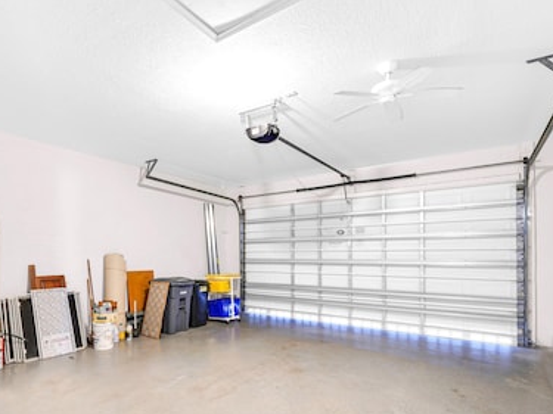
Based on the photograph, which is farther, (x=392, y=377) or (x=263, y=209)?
(x=263, y=209)

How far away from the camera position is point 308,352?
4.19 meters

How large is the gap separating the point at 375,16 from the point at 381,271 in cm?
435

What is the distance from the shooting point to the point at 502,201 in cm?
541

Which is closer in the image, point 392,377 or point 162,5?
point 162,5

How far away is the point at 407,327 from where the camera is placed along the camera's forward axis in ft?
18.6

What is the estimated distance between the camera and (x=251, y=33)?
244 cm

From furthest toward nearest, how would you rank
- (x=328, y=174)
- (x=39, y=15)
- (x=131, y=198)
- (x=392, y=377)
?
(x=328, y=174), (x=131, y=198), (x=392, y=377), (x=39, y=15)

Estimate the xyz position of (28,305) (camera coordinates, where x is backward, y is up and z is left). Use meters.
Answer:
(-3.56, -1.21, 3.05)

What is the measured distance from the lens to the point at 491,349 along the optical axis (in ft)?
15.7

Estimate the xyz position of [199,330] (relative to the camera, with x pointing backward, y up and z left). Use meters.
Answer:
(-5.20, -2.04, 1.29)

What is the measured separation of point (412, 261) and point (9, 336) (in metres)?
5.67

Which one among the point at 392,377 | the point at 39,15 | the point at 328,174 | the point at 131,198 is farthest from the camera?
the point at 328,174

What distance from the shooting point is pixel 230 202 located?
7.42 metres

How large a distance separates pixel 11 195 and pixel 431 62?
4597 mm

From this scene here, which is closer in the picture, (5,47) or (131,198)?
(5,47)

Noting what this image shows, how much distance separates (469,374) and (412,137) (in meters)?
2.88

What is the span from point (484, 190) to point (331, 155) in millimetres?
2202

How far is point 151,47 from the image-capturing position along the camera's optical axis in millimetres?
2479

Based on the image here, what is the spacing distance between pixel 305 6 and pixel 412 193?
4.26 meters

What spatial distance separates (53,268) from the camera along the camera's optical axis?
13.2ft

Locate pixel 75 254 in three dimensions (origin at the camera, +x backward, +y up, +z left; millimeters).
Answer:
(-4325, -671, 2875)

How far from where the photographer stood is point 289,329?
5.57 meters
